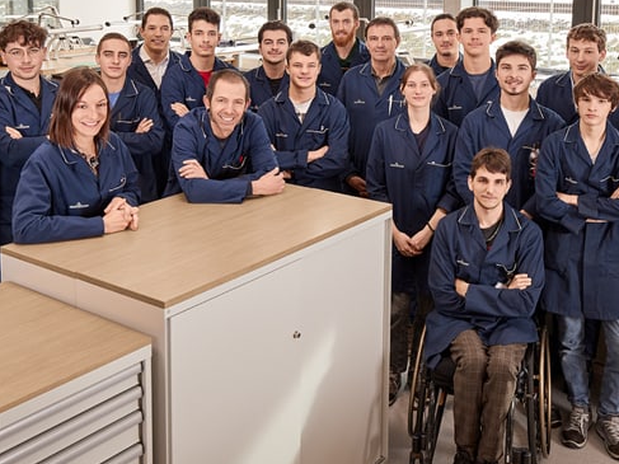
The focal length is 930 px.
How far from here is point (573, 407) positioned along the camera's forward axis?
3653 mm

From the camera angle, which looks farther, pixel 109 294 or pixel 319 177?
pixel 319 177

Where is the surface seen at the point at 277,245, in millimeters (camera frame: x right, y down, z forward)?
(-93, 41, 2720)

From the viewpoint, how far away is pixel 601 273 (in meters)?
3.40

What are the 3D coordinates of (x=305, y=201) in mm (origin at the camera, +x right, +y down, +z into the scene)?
(-13, -107, 3256)

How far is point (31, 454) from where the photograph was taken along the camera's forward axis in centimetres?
200

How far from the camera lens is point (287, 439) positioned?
2.78 meters

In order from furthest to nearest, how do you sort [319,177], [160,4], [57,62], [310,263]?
[160,4] > [57,62] > [319,177] > [310,263]

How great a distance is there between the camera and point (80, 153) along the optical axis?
2.94 m

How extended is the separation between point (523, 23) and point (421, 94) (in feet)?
11.9

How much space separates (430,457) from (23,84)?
7.33 ft

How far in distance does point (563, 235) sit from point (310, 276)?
1.12m

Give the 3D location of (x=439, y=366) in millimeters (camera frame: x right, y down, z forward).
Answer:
(447, 465, 3185)

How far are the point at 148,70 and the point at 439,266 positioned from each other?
2236 millimetres

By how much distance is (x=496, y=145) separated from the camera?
369cm

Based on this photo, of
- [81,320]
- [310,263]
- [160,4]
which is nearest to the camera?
[81,320]

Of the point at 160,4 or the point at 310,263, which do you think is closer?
the point at 310,263

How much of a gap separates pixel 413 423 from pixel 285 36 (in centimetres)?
214

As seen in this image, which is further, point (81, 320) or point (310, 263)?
point (310, 263)

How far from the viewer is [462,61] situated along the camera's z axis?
14.3 feet

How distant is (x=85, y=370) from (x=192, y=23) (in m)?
3.00

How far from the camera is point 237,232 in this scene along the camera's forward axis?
113 inches

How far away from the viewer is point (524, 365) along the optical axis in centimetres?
317
